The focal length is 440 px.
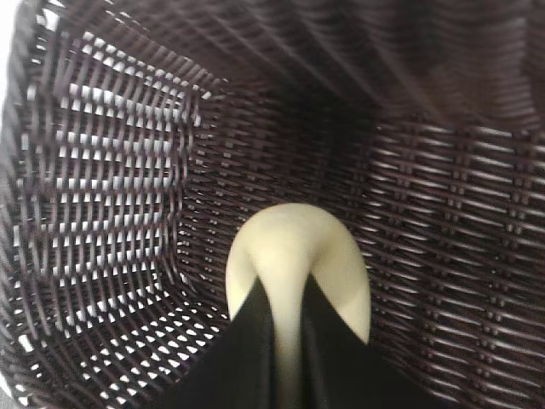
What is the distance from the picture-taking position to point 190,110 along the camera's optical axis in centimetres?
24.4

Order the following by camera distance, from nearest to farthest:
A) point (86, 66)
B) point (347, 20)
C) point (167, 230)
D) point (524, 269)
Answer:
point (347, 20), point (524, 269), point (86, 66), point (167, 230)

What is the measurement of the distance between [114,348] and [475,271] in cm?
17.0

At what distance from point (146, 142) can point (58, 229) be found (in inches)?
2.42

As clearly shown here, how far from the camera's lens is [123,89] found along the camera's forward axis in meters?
0.22

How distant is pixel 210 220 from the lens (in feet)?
0.80

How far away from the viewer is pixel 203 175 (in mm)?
246

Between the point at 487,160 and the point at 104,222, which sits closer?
the point at 487,160

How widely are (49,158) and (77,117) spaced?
23 millimetres

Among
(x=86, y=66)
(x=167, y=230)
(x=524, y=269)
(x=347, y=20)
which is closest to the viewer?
(x=347, y=20)

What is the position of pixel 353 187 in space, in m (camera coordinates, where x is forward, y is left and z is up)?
(0.200, -0.036, 0.004)

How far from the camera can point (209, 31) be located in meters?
0.16

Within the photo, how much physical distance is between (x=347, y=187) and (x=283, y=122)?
0.158 feet

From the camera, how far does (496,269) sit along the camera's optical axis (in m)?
0.17

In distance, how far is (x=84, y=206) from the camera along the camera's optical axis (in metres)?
0.22

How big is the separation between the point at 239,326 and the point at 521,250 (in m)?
0.13

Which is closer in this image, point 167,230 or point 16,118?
point 16,118

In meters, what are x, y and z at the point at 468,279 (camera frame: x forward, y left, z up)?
(0.177, -0.078, -0.034)

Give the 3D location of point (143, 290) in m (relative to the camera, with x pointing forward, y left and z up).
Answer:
(0.246, 0.074, -0.054)

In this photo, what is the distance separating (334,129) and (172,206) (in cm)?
10.6

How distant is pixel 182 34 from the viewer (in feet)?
0.57

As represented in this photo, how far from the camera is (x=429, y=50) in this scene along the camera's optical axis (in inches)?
4.78

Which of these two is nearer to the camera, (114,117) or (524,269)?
(524,269)
